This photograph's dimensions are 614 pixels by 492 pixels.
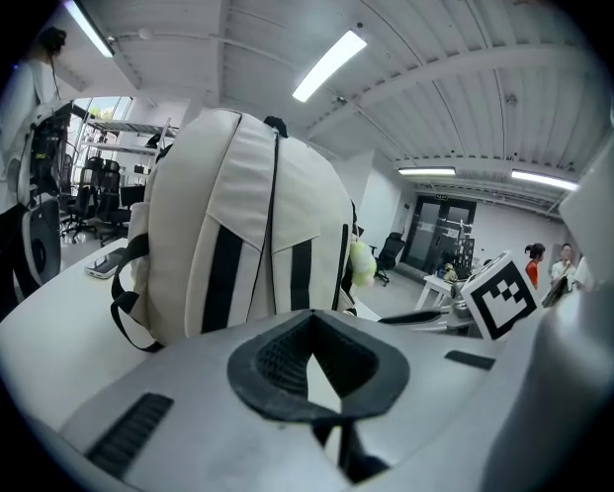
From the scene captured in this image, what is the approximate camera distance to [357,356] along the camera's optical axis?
6.5 centimetres

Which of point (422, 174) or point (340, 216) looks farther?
point (422, 174)

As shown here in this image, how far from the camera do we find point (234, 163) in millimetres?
152

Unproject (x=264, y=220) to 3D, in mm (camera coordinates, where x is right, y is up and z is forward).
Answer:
(-48, 29, 164)

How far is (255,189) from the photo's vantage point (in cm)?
16.1

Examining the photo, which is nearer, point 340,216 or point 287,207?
point 287,207

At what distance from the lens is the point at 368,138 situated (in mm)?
2525

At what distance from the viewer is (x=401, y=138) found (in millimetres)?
2151

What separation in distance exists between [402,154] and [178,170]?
12.960ft

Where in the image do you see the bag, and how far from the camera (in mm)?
[241, 227], 148 mm

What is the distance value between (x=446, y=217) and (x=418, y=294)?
2.648m

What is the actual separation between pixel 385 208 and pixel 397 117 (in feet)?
7.039

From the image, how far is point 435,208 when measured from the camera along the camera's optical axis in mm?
3690

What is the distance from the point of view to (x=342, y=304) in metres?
0.275

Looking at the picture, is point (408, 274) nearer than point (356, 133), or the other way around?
point (356, 133)

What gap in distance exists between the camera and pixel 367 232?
3335 millimetres

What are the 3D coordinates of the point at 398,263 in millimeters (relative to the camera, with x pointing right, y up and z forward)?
(2992, -602, 4402)

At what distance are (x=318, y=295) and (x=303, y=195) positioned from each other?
0.141 meters
